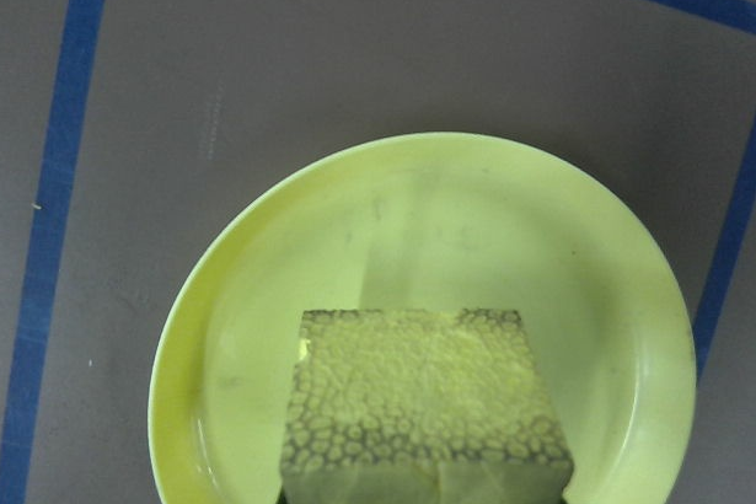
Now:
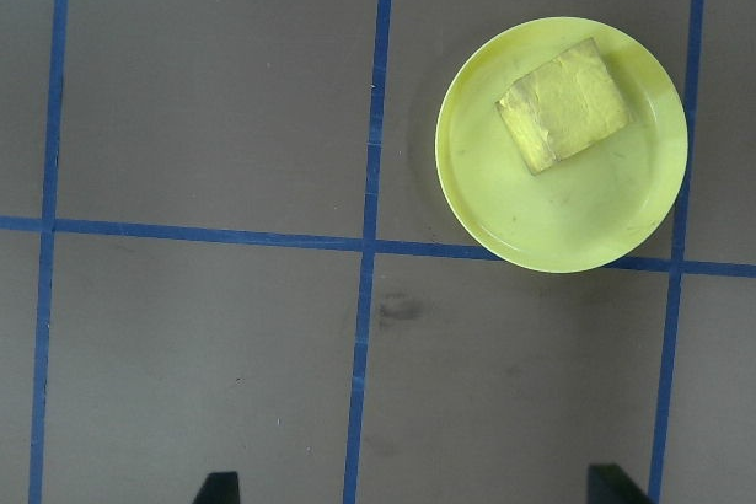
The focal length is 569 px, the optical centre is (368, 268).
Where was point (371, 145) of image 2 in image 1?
[24, 339]
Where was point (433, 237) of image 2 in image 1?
out of view
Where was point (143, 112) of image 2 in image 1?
out of view
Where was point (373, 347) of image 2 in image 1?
out of view
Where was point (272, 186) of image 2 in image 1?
out of view
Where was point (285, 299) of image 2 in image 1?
out of view
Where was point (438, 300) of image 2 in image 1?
out of view
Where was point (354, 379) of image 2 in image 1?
out of view
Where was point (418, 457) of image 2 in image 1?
out of view
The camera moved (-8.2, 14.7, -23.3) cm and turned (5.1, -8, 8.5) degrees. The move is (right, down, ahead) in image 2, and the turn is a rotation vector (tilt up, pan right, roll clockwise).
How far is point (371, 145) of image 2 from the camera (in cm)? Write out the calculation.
In image 1: (24, 339)
Lens distortion: small
Without the rotation = (24, 339) rotated by (-5.1, 8, -8.5) degrees = (136, 427)
Disparity in y = 427 - 145 = 282 px
Pixels from centre = 427 - 268 = 159 px
Depth = (focal length * move down - pixels from centre * move ahead) / disparity = (569 * 14.7 - 159 * (-23.3)) / 282 = (8364.3 - (-3704.7)) / 282 = 12069 / 282 = 42.8 cm
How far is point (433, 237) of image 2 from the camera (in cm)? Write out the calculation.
In image 1: out of view, so can't triangulate
Estimated depth: about 43.2 cm
